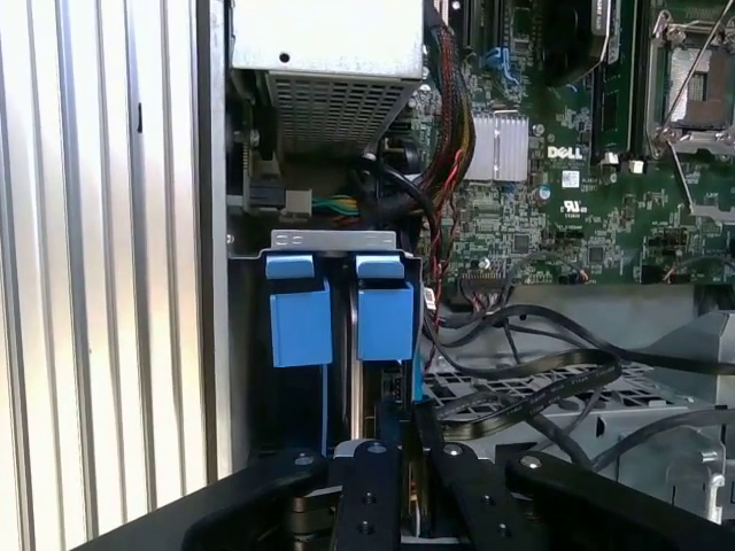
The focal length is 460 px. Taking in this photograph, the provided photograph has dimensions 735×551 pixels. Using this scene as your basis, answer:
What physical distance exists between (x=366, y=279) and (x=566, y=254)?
8.35 inches

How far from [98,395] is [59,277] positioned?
80mm

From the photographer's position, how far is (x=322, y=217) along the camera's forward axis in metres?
0.233

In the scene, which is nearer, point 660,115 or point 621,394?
point 621,394

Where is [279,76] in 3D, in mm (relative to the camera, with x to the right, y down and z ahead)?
(-28, -66, 146)

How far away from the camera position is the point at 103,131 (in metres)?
0.284

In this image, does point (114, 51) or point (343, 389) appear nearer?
point (343, 389)

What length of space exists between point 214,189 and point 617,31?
11.49 inches

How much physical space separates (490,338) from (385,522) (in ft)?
0.859

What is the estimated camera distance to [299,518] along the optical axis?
3.83 inches

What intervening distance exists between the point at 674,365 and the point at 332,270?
0.766 feet

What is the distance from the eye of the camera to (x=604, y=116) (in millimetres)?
306

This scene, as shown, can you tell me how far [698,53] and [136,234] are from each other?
1.347 ft

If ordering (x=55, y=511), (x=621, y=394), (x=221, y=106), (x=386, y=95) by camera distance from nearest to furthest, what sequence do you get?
1. (x=221, y=106)
2. (x=386, y=95)
3. (x=621, y=394)
4. (x=55, y=511)

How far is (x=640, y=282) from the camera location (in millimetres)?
336

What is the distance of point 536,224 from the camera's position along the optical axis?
0.316 m

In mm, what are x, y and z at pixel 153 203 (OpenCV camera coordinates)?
(-138, -50, 292)

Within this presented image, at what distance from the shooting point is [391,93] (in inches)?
6.52

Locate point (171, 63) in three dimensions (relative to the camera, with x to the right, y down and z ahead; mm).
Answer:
(-125, -140, 289)

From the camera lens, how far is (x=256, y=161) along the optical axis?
17.8cm

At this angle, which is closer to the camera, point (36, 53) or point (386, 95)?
point (386, 95)

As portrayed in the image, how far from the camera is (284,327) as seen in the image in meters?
0.159

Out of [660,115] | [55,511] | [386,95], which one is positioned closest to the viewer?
[386,95]
